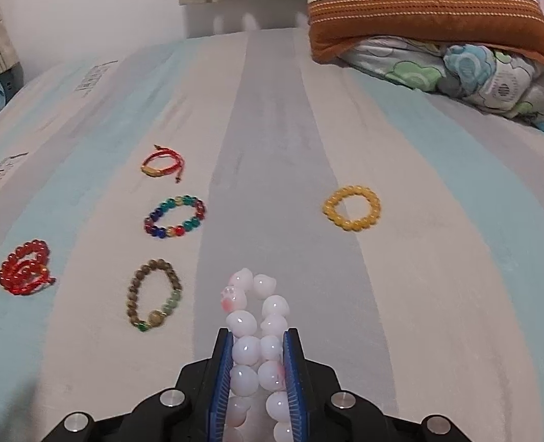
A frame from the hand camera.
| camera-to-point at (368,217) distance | 31.6 cm |
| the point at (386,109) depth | 57.3 cm |
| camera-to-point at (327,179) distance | 37.4 cm |
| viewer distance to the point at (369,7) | 61.6 cm |
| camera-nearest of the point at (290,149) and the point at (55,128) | the point at (290,149) |
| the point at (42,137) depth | 60.9 cm |
